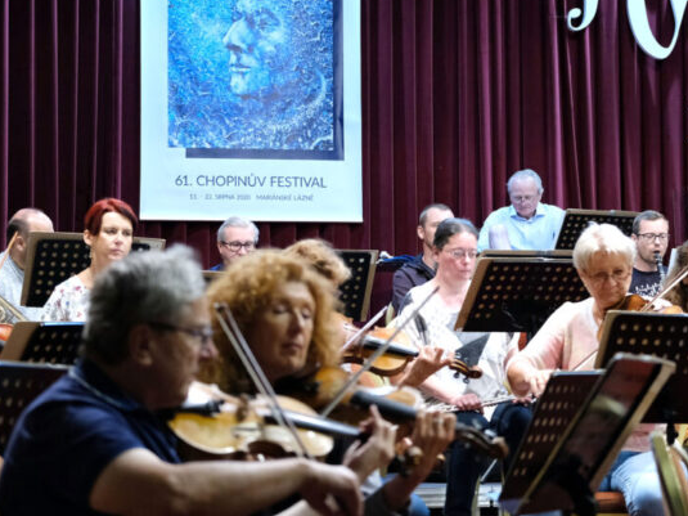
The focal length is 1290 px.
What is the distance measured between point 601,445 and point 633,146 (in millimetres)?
5717

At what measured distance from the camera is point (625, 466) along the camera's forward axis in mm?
4240

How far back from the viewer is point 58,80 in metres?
7.57

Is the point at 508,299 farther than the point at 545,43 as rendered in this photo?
No

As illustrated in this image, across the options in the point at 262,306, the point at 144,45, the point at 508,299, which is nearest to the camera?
the point at 262,306

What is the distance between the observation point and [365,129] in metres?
7.87

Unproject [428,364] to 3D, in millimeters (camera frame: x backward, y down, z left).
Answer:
(-3860, 319, -254)

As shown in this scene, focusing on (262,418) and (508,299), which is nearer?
(262,418)

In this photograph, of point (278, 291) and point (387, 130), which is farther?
point (387, 130)

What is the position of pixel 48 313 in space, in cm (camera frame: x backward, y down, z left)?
(-474, 20, 108)

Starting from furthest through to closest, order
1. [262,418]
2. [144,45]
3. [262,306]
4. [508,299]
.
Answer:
[144,45]
[508,299]
[262,306]
[262,418]

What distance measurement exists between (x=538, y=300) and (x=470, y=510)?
31.3 inches

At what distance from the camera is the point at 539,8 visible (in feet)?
26.7

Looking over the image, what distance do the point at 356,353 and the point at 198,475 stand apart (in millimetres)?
2064

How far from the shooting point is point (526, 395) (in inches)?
164

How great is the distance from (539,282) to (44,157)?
3846 mm

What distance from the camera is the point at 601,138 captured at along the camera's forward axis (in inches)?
326

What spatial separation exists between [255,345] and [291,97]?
5.36 metres

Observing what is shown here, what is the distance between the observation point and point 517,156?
26.7ft

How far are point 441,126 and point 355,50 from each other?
75cm

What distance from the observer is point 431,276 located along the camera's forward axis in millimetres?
6688

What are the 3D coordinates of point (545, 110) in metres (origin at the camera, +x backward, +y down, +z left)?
(-8.18, -0.94, -1.28)

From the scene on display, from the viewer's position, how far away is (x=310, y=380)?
101 inches
